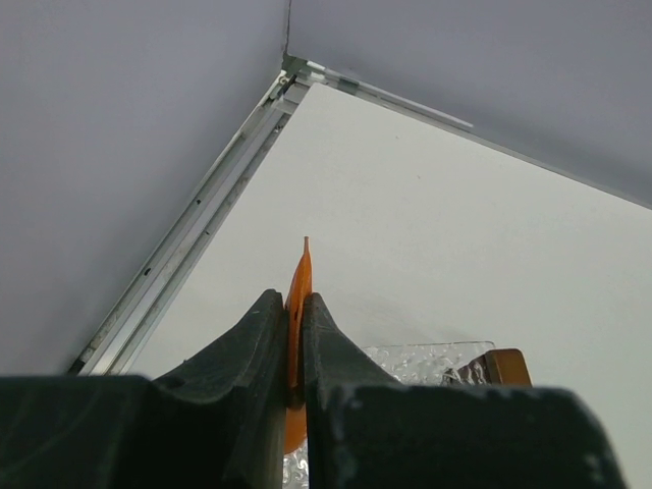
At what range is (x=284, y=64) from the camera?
1.625 ft

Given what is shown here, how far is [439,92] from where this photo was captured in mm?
453

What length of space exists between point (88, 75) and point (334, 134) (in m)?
0.24

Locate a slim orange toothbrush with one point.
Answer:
(300, 280)

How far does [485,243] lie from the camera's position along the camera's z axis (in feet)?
1.27

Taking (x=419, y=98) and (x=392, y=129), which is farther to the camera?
(x=419, y=98)

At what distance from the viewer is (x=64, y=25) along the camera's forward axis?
203 mm

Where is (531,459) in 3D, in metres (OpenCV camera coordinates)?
(0.014, 0.015, 0.031)

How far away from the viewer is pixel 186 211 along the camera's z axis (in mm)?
407

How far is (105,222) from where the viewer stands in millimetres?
301

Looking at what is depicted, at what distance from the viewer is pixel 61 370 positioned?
323mm

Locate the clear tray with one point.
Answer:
(423, 359)

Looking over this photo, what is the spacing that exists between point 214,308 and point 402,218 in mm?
177

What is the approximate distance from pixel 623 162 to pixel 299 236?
0.33 meters

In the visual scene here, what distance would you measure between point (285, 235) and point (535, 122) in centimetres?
27.3

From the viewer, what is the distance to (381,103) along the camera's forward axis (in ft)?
1.52

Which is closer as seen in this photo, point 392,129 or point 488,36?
point 488,36

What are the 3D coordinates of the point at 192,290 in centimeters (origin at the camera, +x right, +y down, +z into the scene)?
(-10.3, 3.5, 33.4)

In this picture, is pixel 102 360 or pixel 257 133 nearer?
pixel 102 360
